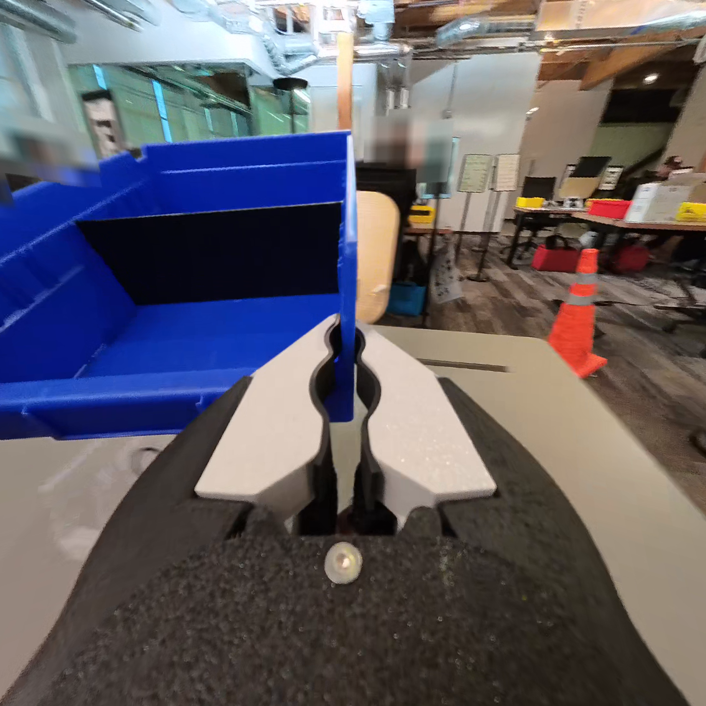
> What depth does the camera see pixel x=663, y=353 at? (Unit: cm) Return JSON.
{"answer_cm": 211.8}
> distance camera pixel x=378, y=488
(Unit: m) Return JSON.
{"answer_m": 0.072}
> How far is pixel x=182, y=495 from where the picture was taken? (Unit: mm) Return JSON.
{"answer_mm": 63}
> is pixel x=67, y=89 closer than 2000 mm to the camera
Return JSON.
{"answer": false}
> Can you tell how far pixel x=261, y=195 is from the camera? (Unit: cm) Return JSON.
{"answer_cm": 32.3}
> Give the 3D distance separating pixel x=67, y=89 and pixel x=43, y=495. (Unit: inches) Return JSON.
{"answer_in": 270.7}
